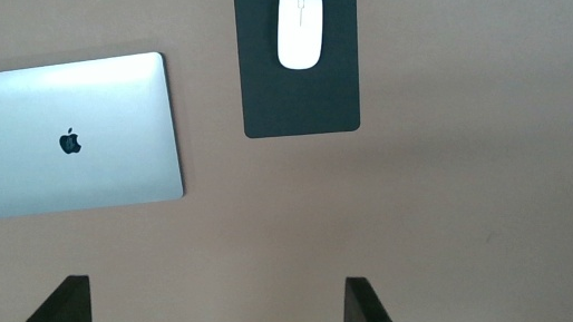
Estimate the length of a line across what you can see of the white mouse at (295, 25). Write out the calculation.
Real span ≈ 5.9 cm
Opposite edges: (278, 25), (322, 25)
Span in the image = 322 - 278 = 44 px
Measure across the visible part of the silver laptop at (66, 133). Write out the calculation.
Real span ≈ 21.2 cm
Opposite edges: (58, 64), (76, 208)
Span in the image = sqrt((76 - 58)^2 + (208 - 64)^2) = 145 px
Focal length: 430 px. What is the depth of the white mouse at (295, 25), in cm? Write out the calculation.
Distance from the camera = focal length * real span / span in the image = 430 * 5.9 / 44 = 57.7 cm
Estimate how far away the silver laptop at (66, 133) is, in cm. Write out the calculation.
Distance from the camera = focal length * real span / span in the image = 430 * 21.2 / 145 = 62.9 cm
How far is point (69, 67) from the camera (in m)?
0.60
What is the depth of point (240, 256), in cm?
66.1
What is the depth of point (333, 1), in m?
0.58
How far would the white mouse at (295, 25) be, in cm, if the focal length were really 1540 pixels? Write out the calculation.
Distance from the camera = focal length * real span / span in the image = 1540 * 5.9 / 44 = 206.5 cm
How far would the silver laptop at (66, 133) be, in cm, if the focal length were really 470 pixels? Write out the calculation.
Distance from the camera = focal length * real span / span in the image = 470 * 21.2 / 145 = 68.7 cm
